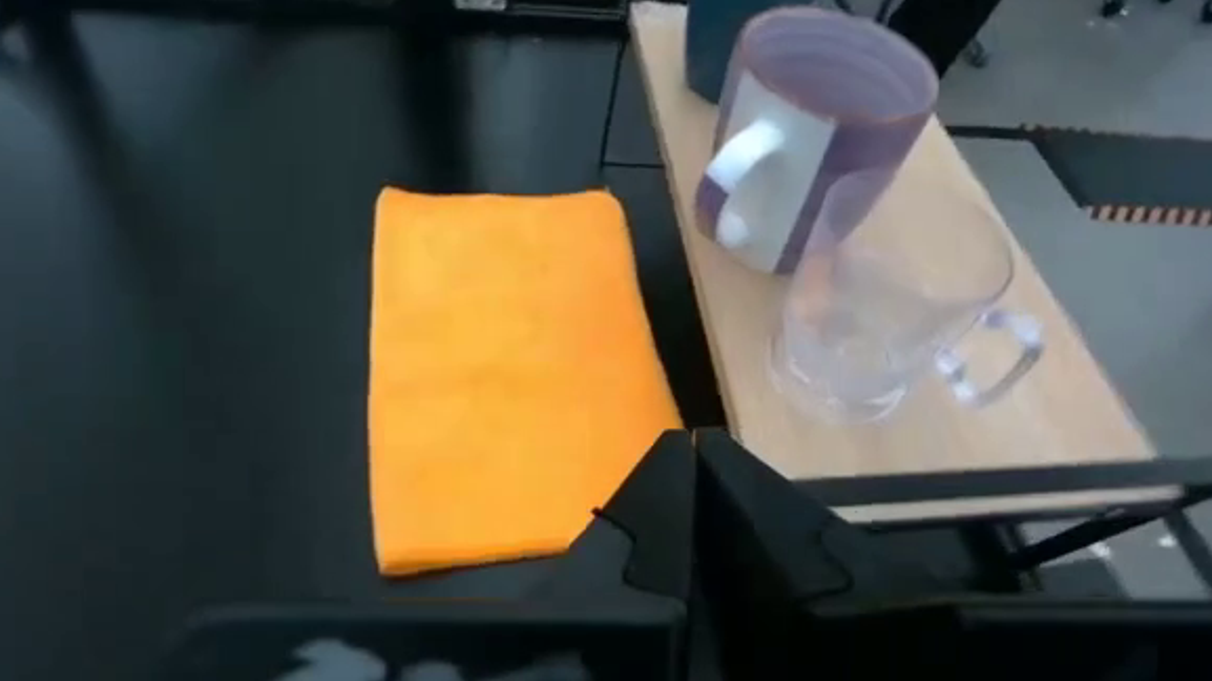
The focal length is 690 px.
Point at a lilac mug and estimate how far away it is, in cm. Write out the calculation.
Position in the image: (832, 85)
Edges: (780, 272), (850, 17)
Span in pixels = sqrt((850 - 780)^2 + (272 - 17)^2) = 264 px
Physical span: about 11.9 cm
Depth = focal length * physical span / span in pixels = 690 * 11.9 / 264 = 31.1 cm
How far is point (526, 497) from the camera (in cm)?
40.7
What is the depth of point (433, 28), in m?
0.697
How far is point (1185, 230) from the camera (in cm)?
216.6
